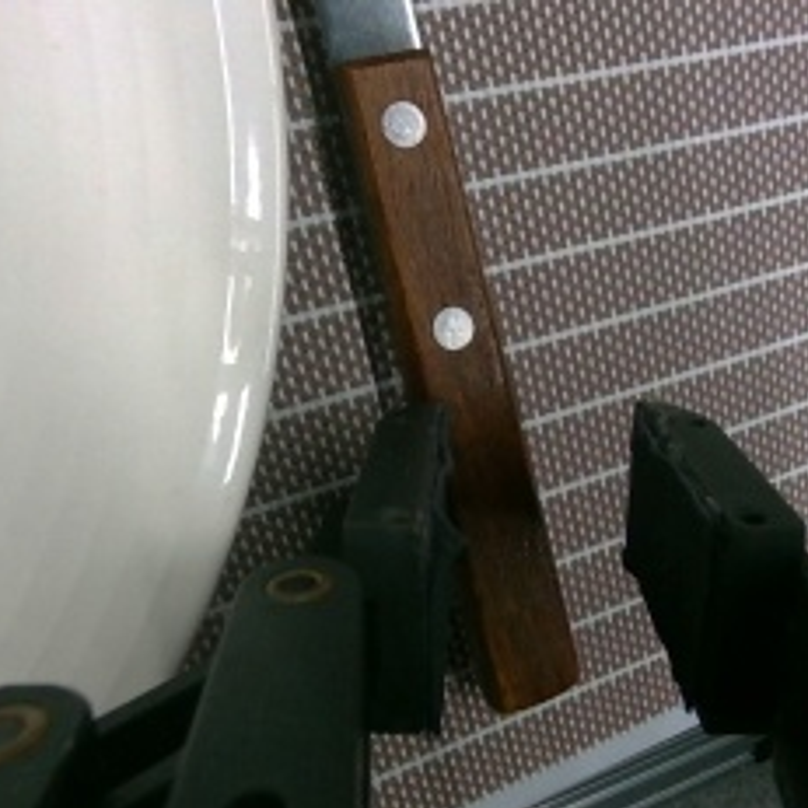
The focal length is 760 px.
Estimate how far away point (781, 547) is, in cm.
7.3
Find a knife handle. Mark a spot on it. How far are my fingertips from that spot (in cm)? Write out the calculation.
Where the fingertips would meet: at (537, 463), depth ≈ 11.2 cm
Knife handle: at (431, 264), depth ≈ 10.6 cm
Forward = object depth - fingertip depth = 10.6 - 11.2 = -0.6 cm
Right of the fingertips ≈ -1.5 cm
Down from the fingertips ≈ -2.8 cm
Total distance = sqrt(forward^2 + right^2 + down^2) = sqrt((-0.6)^2 + (-1.5)^2 + (-2.8)^2) = 3.2 cm
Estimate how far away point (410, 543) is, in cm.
6.9
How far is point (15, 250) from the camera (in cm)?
7.2
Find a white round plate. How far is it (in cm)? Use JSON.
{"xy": [12, 152], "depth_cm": 7.0}
